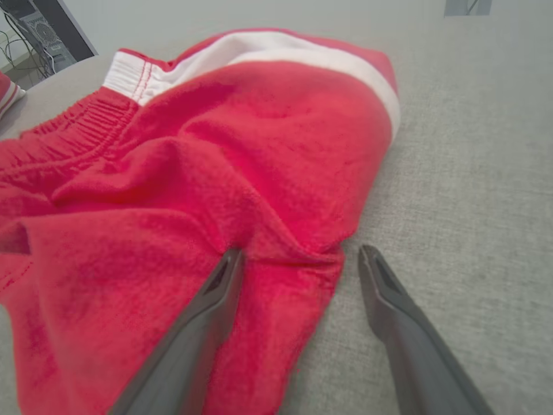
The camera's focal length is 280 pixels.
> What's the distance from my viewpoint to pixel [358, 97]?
10.5 centimetres.
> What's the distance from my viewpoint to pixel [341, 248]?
10.1 centimetres.
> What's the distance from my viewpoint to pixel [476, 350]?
7.4 centimetres.
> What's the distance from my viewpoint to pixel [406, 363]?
6.2 centimetres.
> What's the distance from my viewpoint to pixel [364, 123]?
10.3 centimetres.
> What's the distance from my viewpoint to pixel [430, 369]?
5.7 centimetres.
